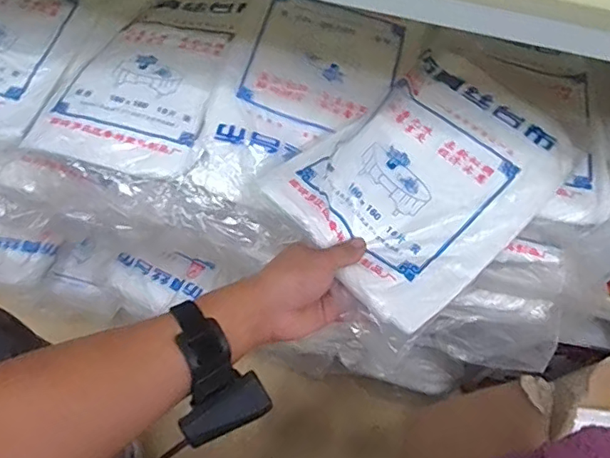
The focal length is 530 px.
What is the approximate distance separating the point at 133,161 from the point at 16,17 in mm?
304

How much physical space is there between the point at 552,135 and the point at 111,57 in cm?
54.1

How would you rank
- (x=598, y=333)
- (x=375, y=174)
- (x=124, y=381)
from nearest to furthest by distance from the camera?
(x=124, y=381) → (x=375, y=174) → (x=598, y=333)

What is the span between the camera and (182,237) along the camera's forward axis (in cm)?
96.4

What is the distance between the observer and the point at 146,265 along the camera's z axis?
0.963 metres

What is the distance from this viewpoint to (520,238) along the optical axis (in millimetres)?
582

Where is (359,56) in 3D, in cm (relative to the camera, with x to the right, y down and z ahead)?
(7.0, -22.2, 66.8)

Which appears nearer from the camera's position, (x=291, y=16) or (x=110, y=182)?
(x=110, y=182)

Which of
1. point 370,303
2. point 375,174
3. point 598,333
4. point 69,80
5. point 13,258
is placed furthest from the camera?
point 13,258

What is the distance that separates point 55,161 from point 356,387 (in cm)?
70.9

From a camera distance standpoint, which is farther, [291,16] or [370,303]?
[291,16]

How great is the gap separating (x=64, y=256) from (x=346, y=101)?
2.062 ft

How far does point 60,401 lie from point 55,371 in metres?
0.022

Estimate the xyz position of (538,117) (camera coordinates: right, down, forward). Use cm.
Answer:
(26.7, -12.9, 61.4)

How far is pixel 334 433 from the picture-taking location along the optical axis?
1031mm

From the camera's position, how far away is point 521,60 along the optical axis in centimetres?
70.9

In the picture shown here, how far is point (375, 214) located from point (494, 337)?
0.250 m

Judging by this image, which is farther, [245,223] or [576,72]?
[576,72]

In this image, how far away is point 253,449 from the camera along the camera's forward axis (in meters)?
1.023

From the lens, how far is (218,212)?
586 mm

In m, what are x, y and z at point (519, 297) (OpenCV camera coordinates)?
(0.248, 0.078, 0.636)

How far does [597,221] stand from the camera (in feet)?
1.887

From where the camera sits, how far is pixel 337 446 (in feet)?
3.350
